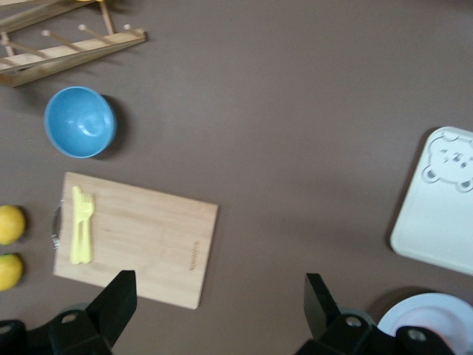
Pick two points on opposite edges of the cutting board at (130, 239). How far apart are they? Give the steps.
Real span ≈ 32.9 cm
Edges: (61, 224), (208, 257)
Span in pixels = √((208 − 61)² + (257 − 224)²) = 151 px
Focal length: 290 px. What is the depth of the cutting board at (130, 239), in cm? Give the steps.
Depth = focal length × real span / span in pixels = 290 × 32.9 / 151 = 63.2 cm
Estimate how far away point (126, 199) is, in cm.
60.0
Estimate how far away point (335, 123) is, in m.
0.565
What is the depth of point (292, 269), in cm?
61.1
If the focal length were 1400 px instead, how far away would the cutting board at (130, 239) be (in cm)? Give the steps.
Depth = focal length × real span / span in pixels = 1400 × 32.9 / 151 = 305.0 cm
